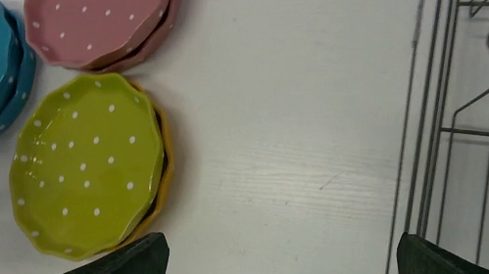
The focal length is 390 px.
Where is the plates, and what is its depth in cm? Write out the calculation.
Position in the image: (87, 159)
Opposite edges: (64, 256), (111, 74)
Size in the image = √((111 − 64)² + (256 − 74)²) = 188 px
Physical size ≈ 19.1 cm
Distance from the camera = focal length × physical size / size in the image = 390 × 19.1 / 188 = 39.6 cm
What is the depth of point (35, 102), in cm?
47.1
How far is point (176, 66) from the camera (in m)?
0.418
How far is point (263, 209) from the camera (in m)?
0.369
